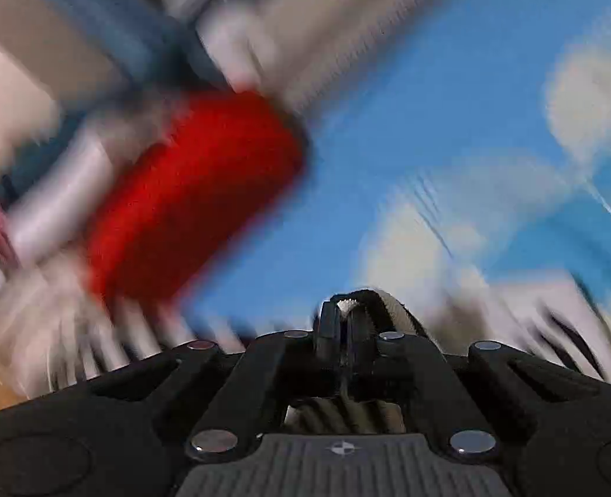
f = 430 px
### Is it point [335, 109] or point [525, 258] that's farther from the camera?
point [335, 109]

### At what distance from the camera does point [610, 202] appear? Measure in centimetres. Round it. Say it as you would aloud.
twenty-nine centimetres

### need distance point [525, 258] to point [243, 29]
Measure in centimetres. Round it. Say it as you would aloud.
one hundred seventeen centimetres

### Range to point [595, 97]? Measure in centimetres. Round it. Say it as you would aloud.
thirty-six centimetres

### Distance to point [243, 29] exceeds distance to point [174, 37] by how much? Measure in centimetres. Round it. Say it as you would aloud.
thirty-eight centimetres

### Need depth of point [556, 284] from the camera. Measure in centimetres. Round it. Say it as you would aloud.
thirty centimetres

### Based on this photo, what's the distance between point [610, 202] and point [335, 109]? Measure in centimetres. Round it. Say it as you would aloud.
seventy-three centimetres

